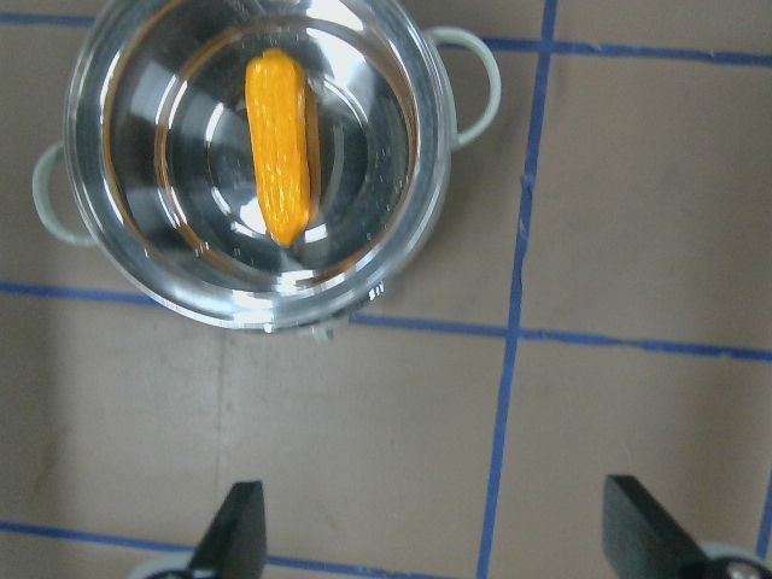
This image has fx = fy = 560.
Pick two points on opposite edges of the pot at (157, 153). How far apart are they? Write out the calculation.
Physical span ≈ 24.2 cm
Edges: (76, 65), (434, 220)
Span in pixels = sqrt((434 - 76)^2 + (220 - 65)^2) = 390 px
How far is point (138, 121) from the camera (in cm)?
37.9
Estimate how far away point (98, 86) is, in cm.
35.0
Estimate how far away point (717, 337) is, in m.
0.46
